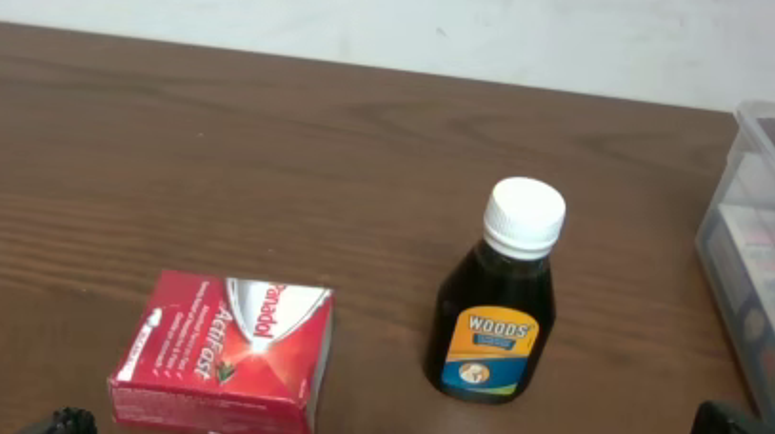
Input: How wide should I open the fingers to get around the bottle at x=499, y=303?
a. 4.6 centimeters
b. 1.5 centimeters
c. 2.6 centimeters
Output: a
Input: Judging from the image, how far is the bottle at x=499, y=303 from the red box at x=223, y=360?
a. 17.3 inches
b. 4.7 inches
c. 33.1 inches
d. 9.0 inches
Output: b
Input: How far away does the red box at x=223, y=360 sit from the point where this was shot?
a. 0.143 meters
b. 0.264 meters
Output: b
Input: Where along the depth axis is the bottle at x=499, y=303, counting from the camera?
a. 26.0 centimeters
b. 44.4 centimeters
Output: a
